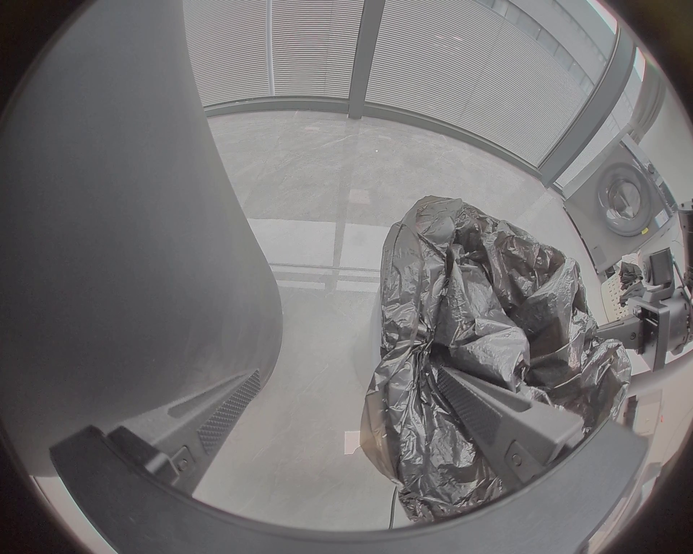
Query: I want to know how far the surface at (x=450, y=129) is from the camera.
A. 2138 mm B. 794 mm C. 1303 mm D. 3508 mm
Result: B
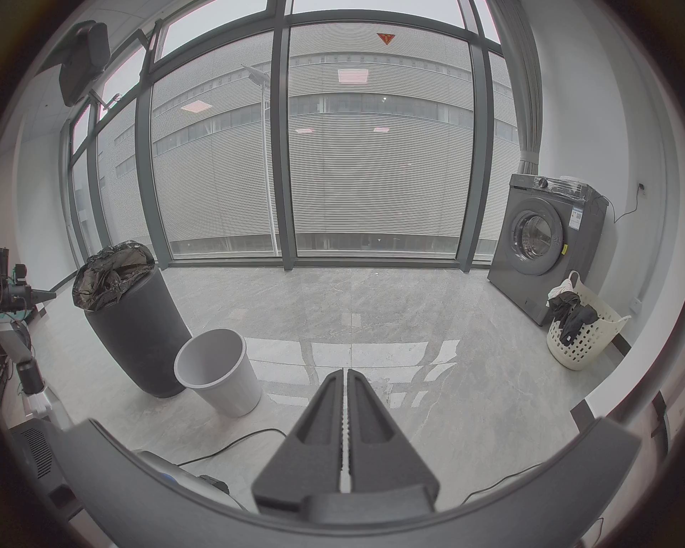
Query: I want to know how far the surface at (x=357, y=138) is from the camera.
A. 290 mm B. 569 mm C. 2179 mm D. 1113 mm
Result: D
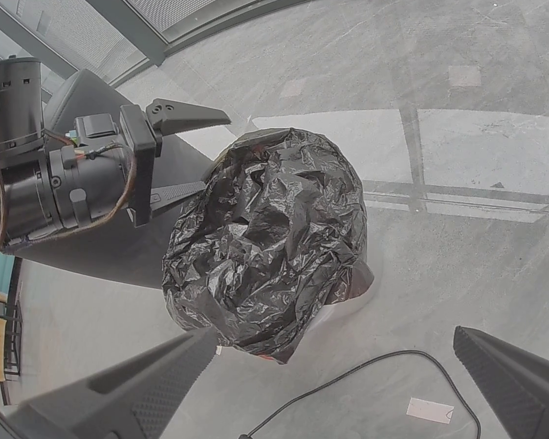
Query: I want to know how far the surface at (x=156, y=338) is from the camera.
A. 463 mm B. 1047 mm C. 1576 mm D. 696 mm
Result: D
